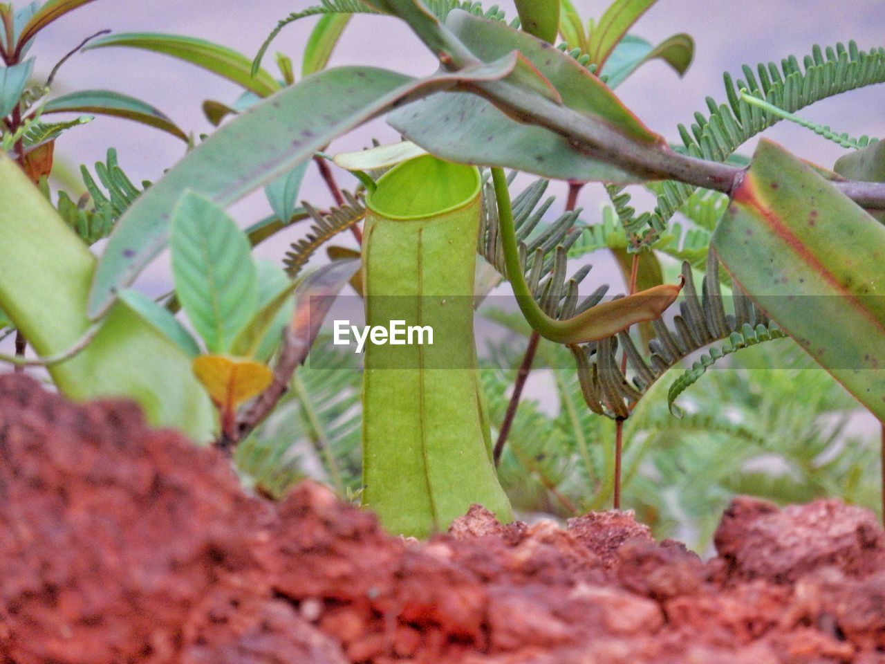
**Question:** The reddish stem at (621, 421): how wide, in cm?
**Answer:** 0.3 centimeters

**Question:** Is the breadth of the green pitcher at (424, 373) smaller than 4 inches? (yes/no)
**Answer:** yes

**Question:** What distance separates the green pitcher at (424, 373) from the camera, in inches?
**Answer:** 17.0 inches

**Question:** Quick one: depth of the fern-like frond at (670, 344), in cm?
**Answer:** 47.6 centimeters

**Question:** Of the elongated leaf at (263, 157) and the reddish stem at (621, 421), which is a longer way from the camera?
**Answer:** the reddish stem

